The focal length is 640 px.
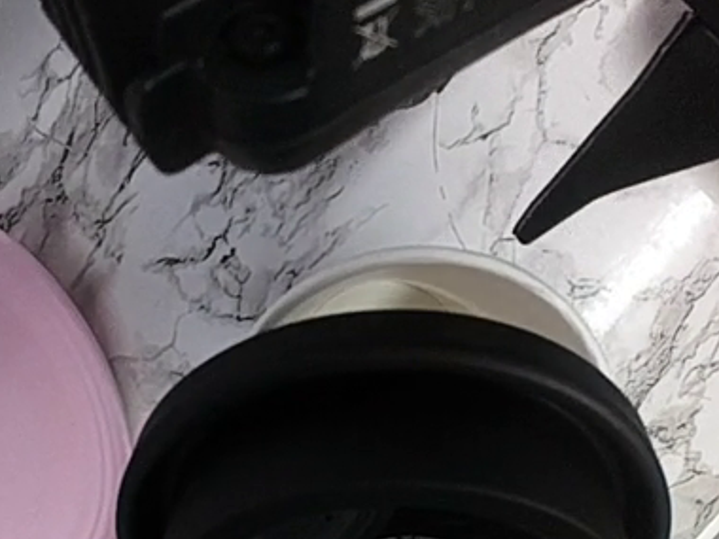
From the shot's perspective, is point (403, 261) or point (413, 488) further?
point (403, 261)

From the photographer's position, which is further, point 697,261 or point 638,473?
point 697,261

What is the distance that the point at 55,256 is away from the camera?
222 mm

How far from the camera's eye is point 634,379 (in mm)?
236

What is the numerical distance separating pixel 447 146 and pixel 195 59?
7.33 inches

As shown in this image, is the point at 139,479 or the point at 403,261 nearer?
the point at 139,479

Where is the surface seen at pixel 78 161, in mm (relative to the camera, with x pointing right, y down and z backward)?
(-104, -41, -220)

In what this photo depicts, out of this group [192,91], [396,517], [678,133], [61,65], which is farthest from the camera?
[61,65]

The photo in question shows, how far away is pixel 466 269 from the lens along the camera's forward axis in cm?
21.5

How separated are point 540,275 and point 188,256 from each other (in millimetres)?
129

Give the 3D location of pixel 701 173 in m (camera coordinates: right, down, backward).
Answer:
(0.137, -0.041, -0.231)

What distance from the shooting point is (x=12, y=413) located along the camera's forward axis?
8.66 inches

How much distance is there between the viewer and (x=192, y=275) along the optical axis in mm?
225

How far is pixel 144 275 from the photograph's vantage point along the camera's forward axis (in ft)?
0.735

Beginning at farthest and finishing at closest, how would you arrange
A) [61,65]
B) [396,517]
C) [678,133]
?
[61,65]
[678,133]
[396,517]

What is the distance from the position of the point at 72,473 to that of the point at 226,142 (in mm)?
216

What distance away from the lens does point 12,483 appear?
0.222 meters

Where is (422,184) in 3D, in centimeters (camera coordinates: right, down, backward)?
(2.2, -3.0, -22.7)

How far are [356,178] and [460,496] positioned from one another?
0.171m

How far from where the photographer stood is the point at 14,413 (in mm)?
220

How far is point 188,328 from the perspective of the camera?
0.226 m

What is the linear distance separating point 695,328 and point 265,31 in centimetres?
24.1

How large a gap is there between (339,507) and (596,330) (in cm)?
19.1
